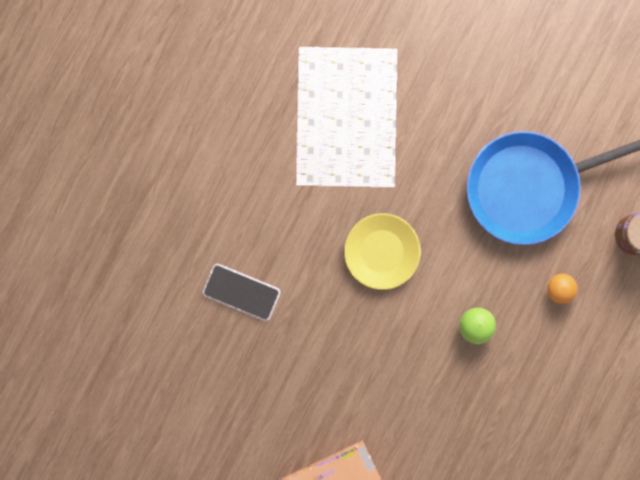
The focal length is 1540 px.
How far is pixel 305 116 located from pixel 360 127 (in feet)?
0.396

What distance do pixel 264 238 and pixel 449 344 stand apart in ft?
1.500

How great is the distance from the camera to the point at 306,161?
331.9 cm

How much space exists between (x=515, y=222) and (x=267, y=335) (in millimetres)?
585

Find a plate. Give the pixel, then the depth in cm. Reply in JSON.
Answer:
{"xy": [382, 251], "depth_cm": 330.9}

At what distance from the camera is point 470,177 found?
3277 millimetres

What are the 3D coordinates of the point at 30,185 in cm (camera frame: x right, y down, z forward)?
(-62.2, -11.7, 331.5)

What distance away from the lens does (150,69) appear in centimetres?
332.5

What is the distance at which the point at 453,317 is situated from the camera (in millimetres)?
3308

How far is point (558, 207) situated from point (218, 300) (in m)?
0.756

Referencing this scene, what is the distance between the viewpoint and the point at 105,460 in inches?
129.74

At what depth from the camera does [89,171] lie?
3.317m

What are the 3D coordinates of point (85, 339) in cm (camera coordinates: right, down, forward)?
(-50.2, 21.3, 330.4)

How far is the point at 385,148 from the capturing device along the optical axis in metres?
3.320

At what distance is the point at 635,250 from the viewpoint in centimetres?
320.6
